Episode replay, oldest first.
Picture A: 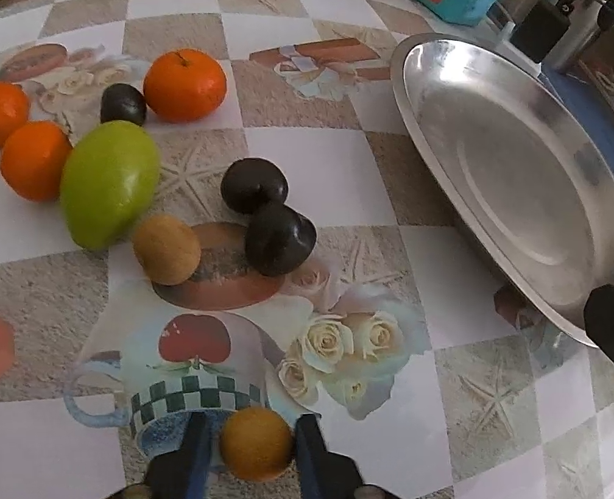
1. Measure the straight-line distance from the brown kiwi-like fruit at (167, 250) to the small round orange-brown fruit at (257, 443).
Around 7.2 centimeters.
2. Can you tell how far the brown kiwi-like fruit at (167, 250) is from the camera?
Around 12.4 centimeters.
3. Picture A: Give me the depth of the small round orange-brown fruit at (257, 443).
Around 10.2 centimeters.
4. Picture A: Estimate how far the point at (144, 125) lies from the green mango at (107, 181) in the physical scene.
Around 6.5 centimeters.
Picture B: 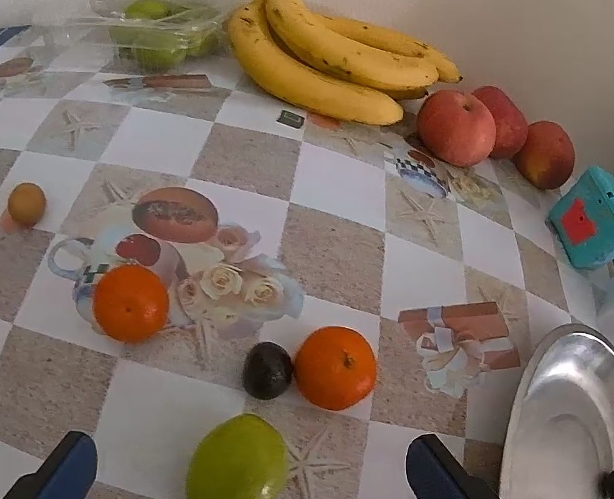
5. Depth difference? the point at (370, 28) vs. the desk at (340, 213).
Around 6.0 centimeters.
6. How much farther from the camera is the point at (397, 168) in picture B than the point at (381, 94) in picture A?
6.9 centimeters.
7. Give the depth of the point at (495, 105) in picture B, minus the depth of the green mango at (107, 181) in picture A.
21.6 centimeters.
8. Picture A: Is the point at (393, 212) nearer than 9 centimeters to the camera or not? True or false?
False.
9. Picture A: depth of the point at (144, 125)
Around 17.1 centimeters.
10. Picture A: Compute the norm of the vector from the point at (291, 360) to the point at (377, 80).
Around 19.2 centimeters.
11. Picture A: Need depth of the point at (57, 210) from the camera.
Around 14.0 centimeters.
